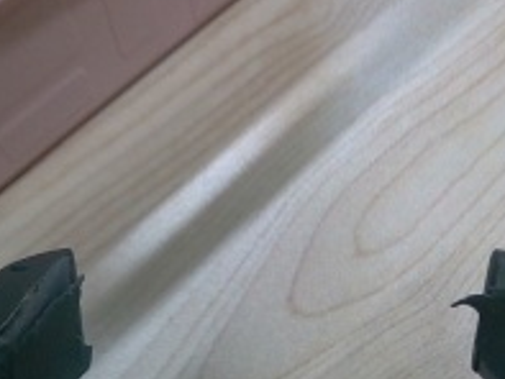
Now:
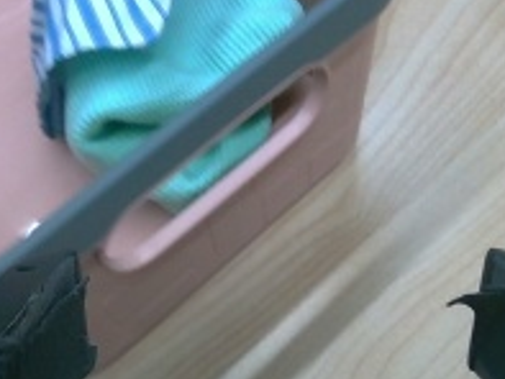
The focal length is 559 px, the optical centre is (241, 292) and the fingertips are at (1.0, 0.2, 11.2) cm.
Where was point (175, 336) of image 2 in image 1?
[64, 179]
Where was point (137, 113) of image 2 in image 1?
out of view
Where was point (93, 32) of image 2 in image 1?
out of view
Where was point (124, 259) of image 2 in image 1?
out of view
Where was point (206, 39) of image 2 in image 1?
out of view
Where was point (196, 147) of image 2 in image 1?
out of view
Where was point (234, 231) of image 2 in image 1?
[146, 20]
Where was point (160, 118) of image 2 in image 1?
out of view
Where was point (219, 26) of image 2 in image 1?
out of view
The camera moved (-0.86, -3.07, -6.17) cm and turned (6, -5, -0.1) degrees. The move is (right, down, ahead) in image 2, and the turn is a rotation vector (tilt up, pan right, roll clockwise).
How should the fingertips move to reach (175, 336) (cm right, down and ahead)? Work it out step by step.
Same point in image 1: (64, 179)
Lens distortion: small
Corrected for the turn = (64, 179) rotated by (-6, 5, 0.1) degrees = (119, 241)
Parallax in y = 241 - 336 = -95 px
Pixels from centre = 241 - 292 = -51 px
Depth = (focal length * move down - pixels from centre * move ahead) / parallax = (559 * (-3.07) - (-51) * (-6.17)) / (-95) = (-1716.13 - 314.67) / (-95) = -2030.8 / (-95) = 21.4 cm
Right of the camera = (x - centre x) * depth / focal length = (175 - 241) * 21.4 / 559 = -2.5 cm
Down from the camera = (y - centre y) * depth / focal length = (336 - 292) * 21.4 / 559 = 1.7 cm
Offset = (right, down, depth) - fingertips = (-2.5, 1.7, 21.4) - (1.0, 0.2, 11.2) = (-3.5, 1.5, 10.2) cm
Between the fingers? no
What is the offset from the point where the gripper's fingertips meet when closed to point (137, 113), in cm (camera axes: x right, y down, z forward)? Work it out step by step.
Same point in image 1: out of view, so can't triangulate
Depth: about 18.8 cm
Right of the camera = (x - centre x) * depth / focal length = (137 - 241) * 18.8 / 559 = -3.5 cm
Down from the camera = (y - centre y) * depth / focal length = (113 - 292) * 18.8 / 559 = -6.0 cm
Offset = (right, down, depth) - fingertips = (-3.5, -6.0, 18.8) - (1.0, 0.2, 11.2) = (-4.5, -6.2, 7.6) cm
Between the fingers? no
